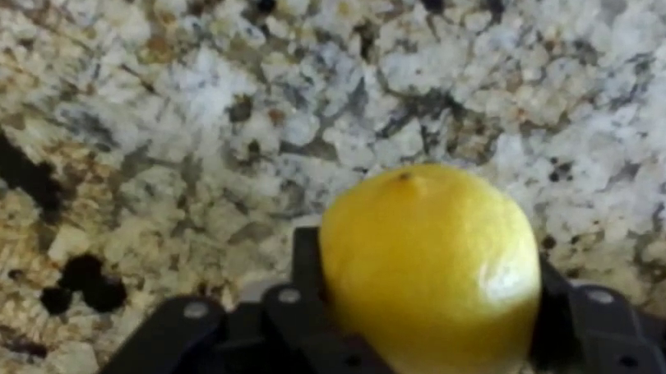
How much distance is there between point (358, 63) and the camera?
177 millimetres

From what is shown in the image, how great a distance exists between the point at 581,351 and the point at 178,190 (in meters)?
0.12

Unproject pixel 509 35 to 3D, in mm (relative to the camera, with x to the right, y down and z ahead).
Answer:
(50, -43, 177)

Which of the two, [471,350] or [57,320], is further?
[57,320]

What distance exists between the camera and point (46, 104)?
0.573ft

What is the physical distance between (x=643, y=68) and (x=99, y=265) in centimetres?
17.6

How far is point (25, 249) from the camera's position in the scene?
187 millimetres

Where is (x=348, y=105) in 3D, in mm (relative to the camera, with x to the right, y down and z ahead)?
(4, -24, 180)

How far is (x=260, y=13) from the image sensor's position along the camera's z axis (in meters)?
0.17

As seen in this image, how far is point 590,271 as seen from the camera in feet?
0.66

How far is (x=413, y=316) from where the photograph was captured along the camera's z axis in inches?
5.29

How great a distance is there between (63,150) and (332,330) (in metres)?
0.11

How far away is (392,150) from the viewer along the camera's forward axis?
185 millimetres

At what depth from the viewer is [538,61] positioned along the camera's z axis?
18.0cm

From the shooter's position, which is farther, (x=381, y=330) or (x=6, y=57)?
(x=6, y=57)

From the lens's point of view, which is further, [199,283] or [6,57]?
[199,283]

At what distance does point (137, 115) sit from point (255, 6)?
47 mm

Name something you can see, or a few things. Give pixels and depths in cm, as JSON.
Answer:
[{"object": "bench", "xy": [181, 85], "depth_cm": 17.5}, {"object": "lemon", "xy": [418, 282], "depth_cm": 13.5}]
